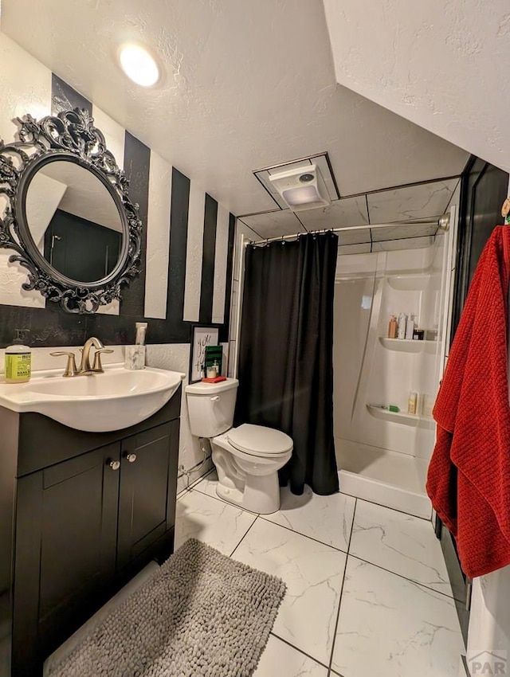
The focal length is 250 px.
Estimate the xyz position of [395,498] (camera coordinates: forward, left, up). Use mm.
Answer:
(1643, -911, -1040)

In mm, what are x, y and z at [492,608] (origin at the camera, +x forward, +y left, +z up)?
(692, -647, -738)

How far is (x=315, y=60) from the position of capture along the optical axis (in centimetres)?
88

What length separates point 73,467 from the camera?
0.80 meters

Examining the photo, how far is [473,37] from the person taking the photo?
525 millimetres

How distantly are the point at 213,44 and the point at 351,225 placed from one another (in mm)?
1558

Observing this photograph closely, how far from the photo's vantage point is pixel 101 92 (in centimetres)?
106

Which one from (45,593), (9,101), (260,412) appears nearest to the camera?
(45,593)

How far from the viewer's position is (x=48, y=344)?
1.02 m

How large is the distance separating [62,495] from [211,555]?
0.82 meters

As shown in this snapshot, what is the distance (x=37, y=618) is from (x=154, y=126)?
1.90m

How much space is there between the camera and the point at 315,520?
153 cm

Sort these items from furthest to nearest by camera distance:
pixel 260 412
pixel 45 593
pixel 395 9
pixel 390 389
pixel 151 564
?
pixel 390 389 > pixel 260 412 > pixel 151 564 > pixel 45 593 > pixel 395 9

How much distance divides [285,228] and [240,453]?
1.84 metres

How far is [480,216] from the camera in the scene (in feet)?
3.68

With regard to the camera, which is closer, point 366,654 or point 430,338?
point 366,654

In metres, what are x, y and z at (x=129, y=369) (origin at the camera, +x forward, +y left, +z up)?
(1.24, 0.62, -0.15)

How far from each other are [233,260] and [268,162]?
2.68ft

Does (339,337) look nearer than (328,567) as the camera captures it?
No

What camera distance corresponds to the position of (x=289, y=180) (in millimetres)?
1489

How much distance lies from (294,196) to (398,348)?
1.67 meters

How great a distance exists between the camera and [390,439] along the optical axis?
2354 millimetres

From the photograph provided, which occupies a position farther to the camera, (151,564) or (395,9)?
(151,564)
